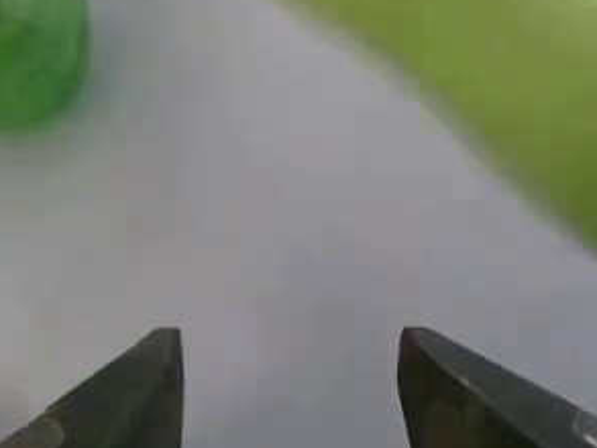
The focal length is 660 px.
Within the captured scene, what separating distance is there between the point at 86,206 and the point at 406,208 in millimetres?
120

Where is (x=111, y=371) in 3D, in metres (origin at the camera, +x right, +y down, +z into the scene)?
(-0.025, 0.020, 0.085)

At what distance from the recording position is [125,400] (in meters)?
0.076

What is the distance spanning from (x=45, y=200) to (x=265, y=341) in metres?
0.097

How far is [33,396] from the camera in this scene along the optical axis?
0.754ft

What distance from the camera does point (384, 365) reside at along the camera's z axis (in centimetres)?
25.1

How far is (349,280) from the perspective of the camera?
251 mm

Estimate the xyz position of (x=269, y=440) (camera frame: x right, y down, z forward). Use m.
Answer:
(-0.011, 0.080, 0.242)

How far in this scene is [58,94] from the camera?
0.731 ft

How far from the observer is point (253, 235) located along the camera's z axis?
0.812 ft

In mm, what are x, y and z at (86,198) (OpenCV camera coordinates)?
(-79, -9, 239)

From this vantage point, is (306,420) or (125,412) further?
(306,420)

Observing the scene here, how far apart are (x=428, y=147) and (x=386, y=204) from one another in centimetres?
2.8

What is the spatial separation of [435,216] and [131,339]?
0.123m

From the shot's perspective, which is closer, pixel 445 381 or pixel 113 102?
pixel 445 381

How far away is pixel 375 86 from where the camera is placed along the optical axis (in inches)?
10.22

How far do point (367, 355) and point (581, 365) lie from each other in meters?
0.083

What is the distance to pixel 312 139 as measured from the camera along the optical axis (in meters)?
0.254

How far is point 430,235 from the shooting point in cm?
25.8

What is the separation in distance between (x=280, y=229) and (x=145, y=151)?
5.8cm
